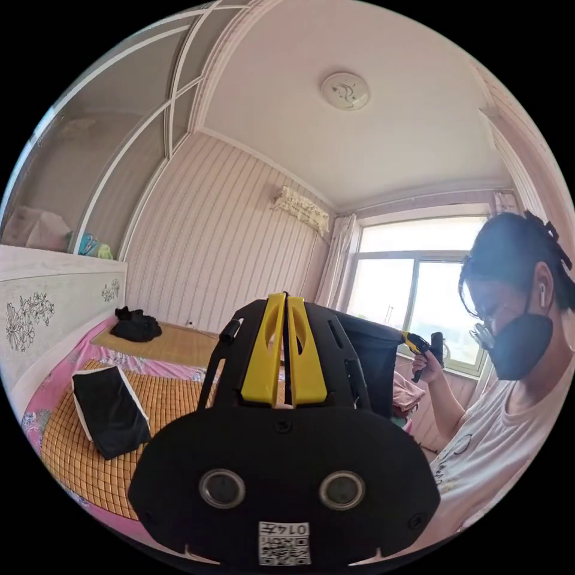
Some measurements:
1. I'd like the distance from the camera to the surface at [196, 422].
0.04 m, roughly.
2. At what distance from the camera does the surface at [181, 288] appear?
Approximately 1.97 m.
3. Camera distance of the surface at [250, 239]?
Maybe 2.45 m.
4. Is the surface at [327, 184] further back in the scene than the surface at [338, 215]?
No
